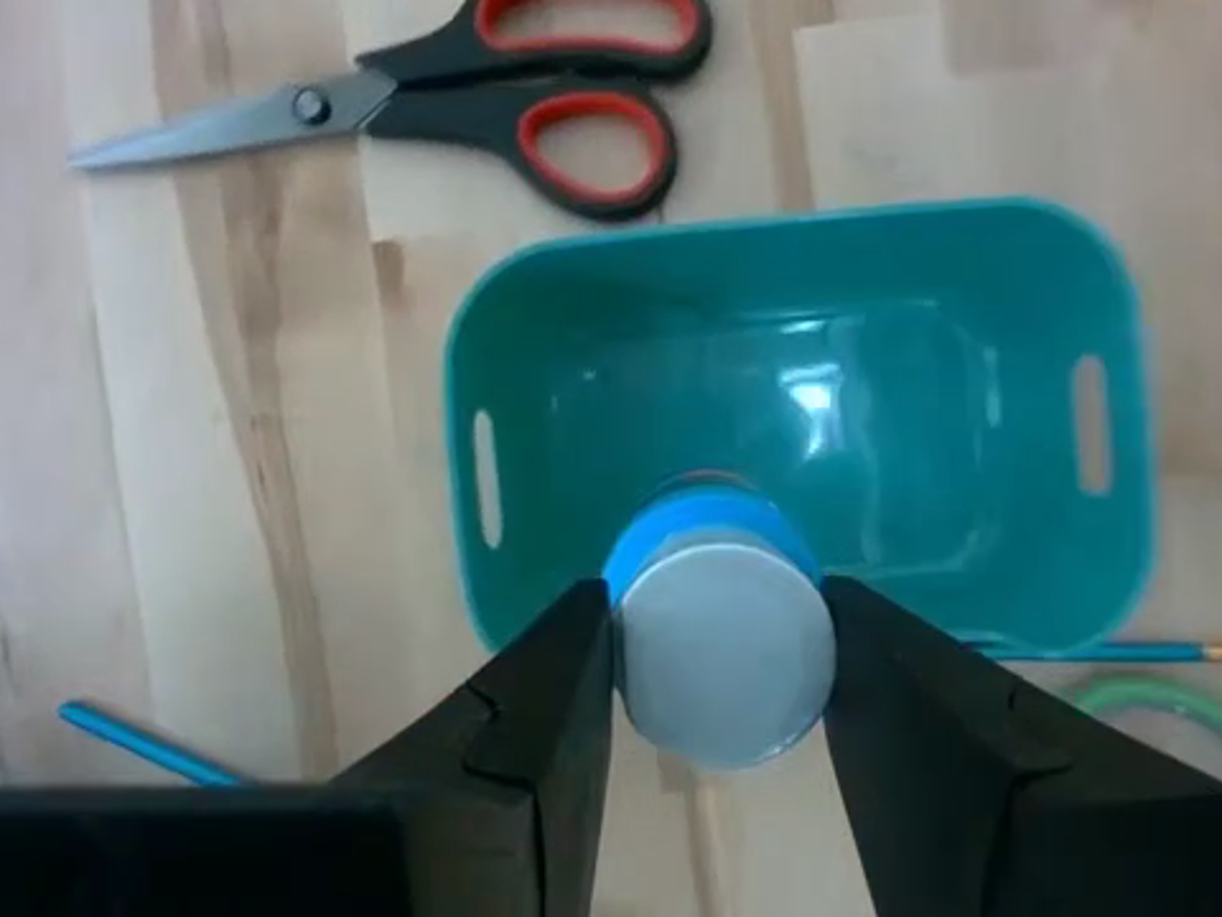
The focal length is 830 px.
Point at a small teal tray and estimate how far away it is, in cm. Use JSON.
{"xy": [561, 332], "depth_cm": 22.4}
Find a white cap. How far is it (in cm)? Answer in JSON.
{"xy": [719, 648], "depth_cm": 9.5}
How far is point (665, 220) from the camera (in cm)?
24.1
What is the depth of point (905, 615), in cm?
9.3
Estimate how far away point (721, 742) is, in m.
0.096
